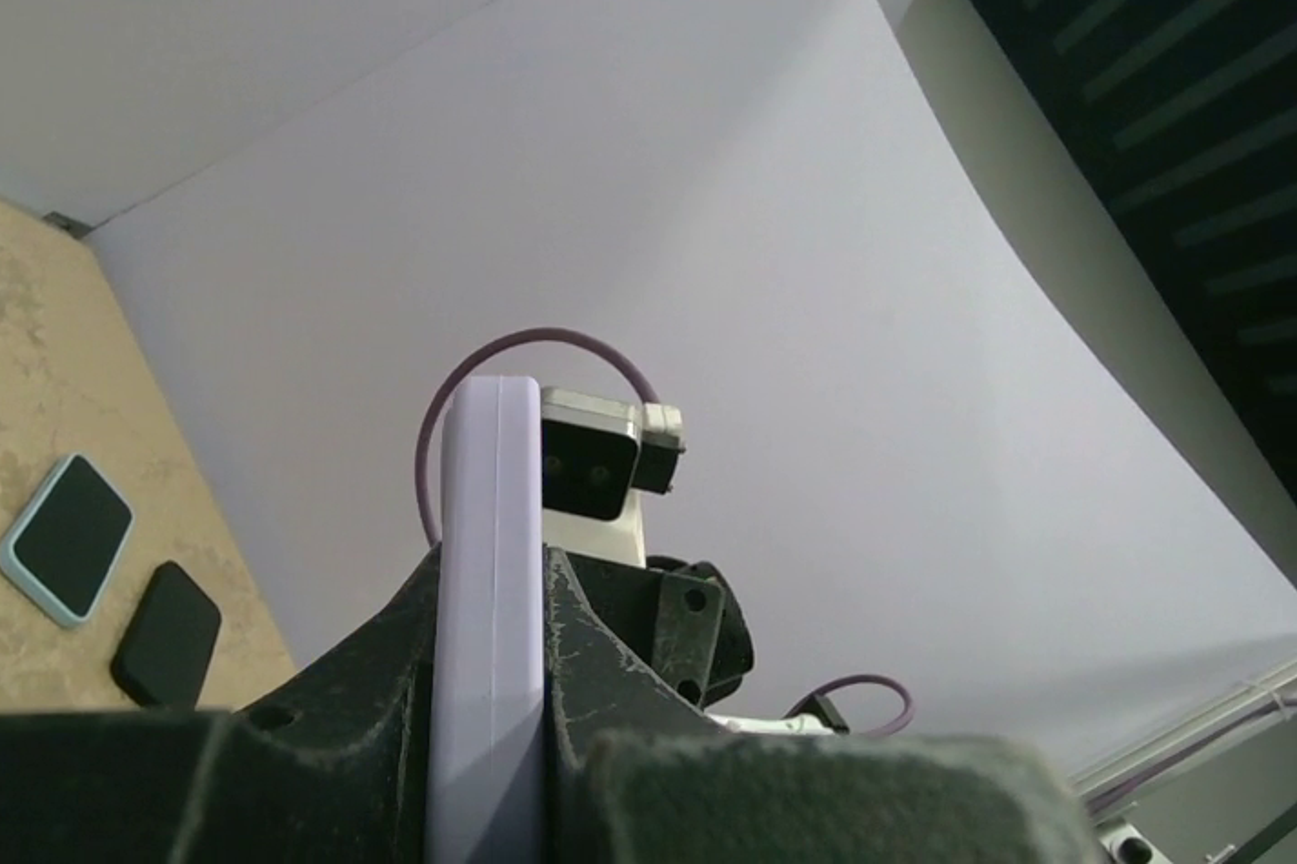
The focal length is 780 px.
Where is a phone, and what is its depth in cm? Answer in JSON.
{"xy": [60, 546], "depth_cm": 53.9}
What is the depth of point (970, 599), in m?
0.795
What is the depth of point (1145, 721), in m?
0.763
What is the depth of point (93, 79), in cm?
70.4
